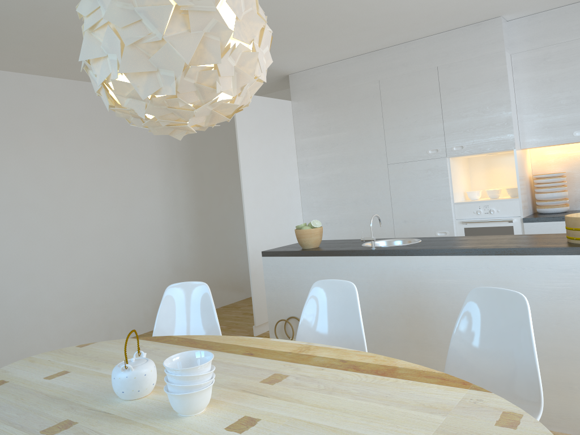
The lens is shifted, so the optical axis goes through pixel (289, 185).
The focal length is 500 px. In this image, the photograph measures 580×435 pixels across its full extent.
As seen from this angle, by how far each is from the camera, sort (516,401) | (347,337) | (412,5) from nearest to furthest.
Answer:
(516,401), (347,337), (412,5)

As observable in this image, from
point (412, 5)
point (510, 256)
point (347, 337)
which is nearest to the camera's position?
point (347, 337)

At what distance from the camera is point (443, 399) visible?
1429 mm

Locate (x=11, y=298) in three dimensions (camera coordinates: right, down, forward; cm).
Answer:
(-244, 98, 439)

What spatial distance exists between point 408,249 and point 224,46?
1.96 m

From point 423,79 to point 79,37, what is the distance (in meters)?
3.03

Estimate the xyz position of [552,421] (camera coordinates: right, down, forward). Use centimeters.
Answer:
(135, 121, 259)

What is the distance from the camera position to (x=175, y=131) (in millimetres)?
1686

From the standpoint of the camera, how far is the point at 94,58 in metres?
1.53

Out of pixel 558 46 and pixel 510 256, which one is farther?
pixel 558 46

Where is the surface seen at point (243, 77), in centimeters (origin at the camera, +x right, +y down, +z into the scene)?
(-15, -34, 158)

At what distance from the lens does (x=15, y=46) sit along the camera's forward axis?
391cm

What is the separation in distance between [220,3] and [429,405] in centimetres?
130

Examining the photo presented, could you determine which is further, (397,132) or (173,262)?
(173,262)

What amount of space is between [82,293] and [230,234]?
7.13ft

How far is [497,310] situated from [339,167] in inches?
136

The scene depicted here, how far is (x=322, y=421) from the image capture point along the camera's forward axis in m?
1.37

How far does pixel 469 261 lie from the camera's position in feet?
9.20

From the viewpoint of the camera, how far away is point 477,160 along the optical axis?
5.06 metres

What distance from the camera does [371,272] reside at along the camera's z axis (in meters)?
3.17

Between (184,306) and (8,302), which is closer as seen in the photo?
(184,306)

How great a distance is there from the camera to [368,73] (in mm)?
5103

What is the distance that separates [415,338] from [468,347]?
39.5 inches
